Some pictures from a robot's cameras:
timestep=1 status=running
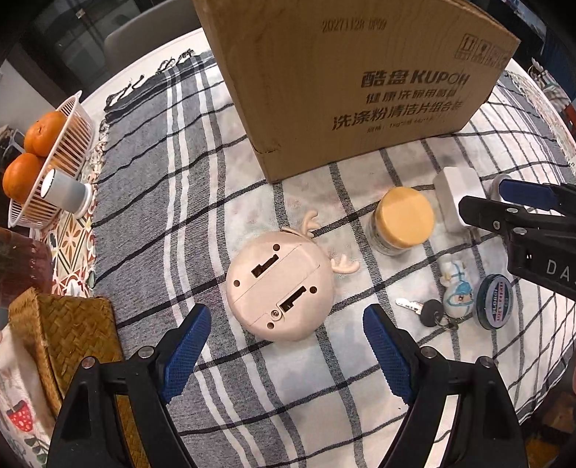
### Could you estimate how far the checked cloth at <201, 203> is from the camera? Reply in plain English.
186 millimeters, roughly.

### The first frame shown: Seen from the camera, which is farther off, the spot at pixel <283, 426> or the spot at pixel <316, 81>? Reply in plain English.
The spot at pixel <283, 426> lies farther out.

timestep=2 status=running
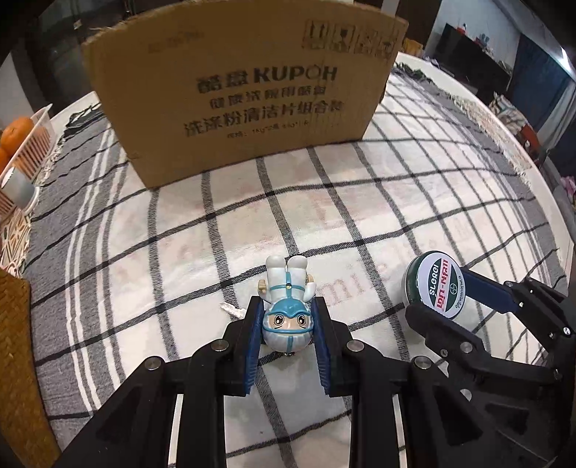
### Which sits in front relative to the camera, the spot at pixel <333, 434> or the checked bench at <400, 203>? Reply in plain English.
Going with the spot at pixel <333, 434>.

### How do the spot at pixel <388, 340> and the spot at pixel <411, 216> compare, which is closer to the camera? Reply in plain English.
the spot at pixel <388, 340>

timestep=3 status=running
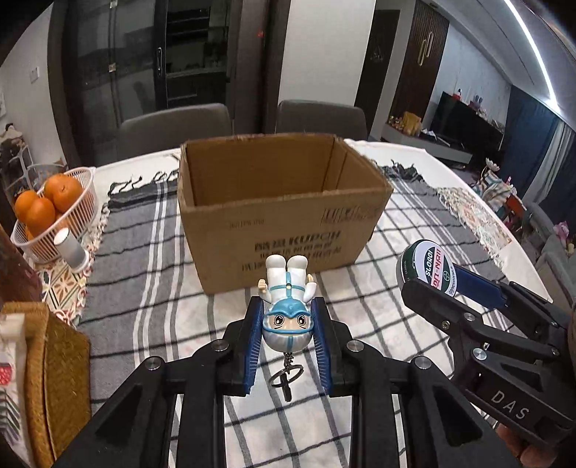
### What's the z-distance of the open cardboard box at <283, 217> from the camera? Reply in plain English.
217 millimeters.

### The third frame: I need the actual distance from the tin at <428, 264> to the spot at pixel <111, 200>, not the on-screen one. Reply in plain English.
It comes to 555 millimeters.

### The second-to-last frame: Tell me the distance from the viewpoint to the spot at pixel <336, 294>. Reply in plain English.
It's 152 millimeters away.

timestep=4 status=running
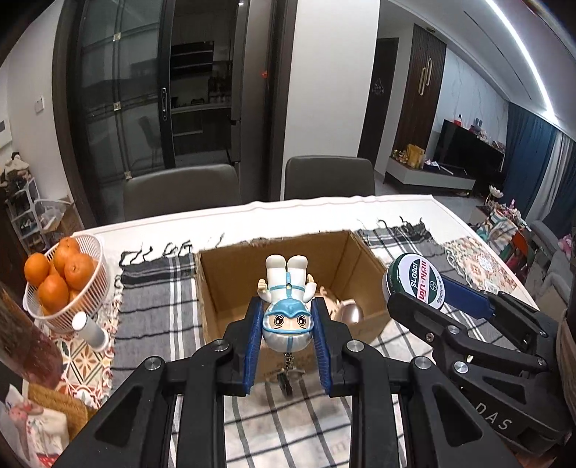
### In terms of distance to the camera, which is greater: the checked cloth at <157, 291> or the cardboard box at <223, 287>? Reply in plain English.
The checked cloth sits farther back.

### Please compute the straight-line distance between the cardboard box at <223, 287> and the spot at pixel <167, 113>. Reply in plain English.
It comes to 1306 millimeters.

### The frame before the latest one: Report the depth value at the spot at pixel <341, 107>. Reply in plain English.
Roughly 742 millimeters from the viewpoint.

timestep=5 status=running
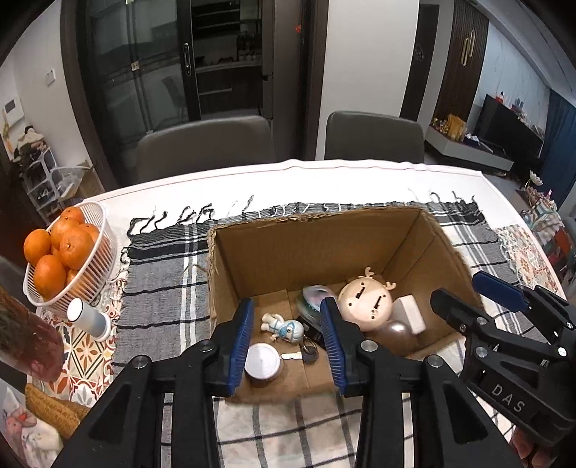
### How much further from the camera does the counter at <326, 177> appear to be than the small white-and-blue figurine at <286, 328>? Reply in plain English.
Roughly 272 millimeters farther from the camera.

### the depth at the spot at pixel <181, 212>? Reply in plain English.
The spot at pixel <181, 212> sits about 426 millimeters away.

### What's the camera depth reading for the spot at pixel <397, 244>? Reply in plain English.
Approximately 272 millimeters.

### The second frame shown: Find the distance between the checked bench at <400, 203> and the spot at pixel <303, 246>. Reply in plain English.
Somewhere around 107 millimeters.

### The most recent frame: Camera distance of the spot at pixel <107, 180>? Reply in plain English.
About 1228 millimeters.

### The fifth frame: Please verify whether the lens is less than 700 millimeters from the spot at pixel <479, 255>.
Yes.

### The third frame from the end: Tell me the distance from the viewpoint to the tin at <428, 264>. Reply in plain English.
Around 124 millimeters.

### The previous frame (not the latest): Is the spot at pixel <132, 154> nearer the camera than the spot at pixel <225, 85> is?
Yes.

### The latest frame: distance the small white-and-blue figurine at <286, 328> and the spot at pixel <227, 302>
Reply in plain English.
It's about 89 millimeters.

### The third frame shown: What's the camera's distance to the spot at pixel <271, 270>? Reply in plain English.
Close to 123 millimeters.

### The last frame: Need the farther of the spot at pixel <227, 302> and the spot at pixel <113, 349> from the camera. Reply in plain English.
The spot at pixel <113, 349> is more distant.

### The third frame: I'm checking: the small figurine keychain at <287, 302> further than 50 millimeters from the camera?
Yes.

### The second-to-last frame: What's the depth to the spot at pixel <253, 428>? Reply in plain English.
Roughly 221 millimeters from the viewpoint.

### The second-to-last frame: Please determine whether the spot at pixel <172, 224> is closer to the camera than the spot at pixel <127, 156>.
Yes.

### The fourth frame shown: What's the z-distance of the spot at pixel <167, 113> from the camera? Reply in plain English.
About 1105 millimeters from the camera.

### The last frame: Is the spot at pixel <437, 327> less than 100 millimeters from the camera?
No.

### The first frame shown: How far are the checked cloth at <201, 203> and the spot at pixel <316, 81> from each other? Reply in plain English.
Roughly 138 millimeters.

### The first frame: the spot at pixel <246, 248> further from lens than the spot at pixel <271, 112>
Yes.

